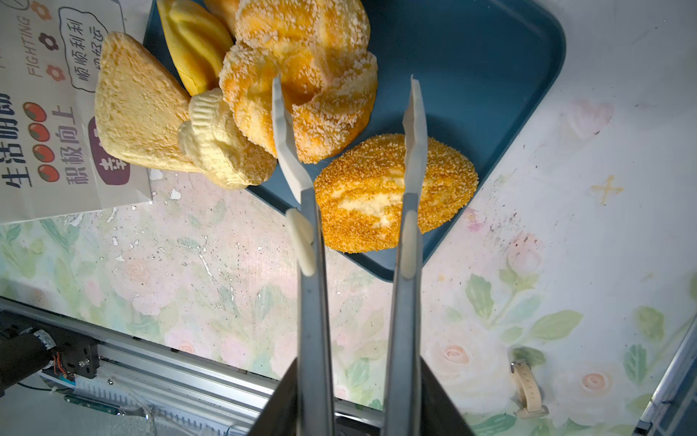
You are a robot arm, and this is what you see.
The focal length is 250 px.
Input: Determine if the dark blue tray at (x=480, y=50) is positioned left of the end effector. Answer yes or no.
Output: no
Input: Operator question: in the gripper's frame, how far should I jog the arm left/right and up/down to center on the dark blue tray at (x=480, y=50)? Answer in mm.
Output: 118 millimetres right, then 122 millimetres up
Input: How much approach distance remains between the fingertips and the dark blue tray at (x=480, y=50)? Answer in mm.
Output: 205 millimetres
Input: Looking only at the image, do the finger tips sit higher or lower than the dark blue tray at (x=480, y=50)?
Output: lower
